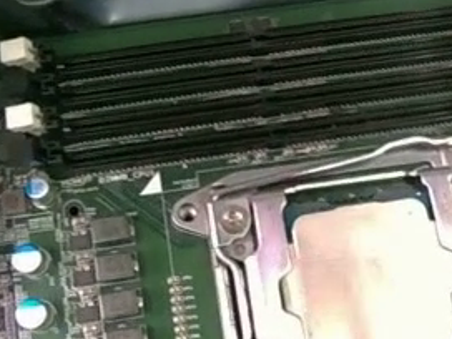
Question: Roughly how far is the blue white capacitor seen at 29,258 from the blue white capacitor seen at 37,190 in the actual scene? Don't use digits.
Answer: two centimetres

